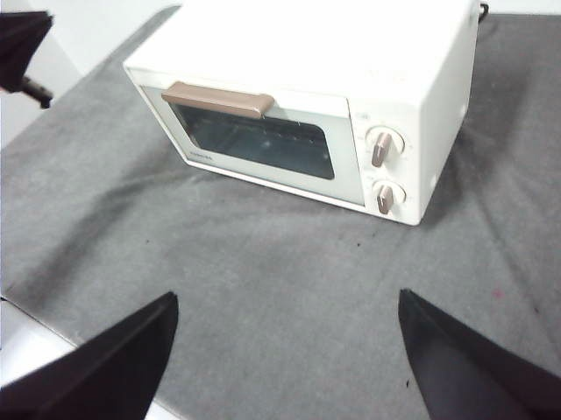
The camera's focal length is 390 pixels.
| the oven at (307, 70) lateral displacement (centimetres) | 1.8 right |
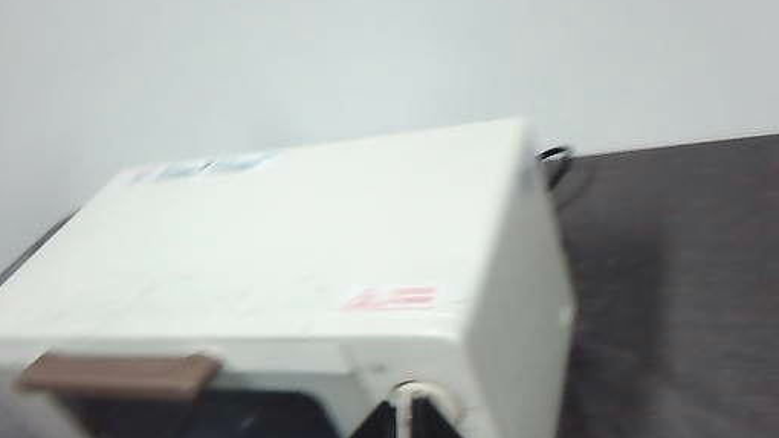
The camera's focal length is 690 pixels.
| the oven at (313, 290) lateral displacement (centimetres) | 4.7 left |
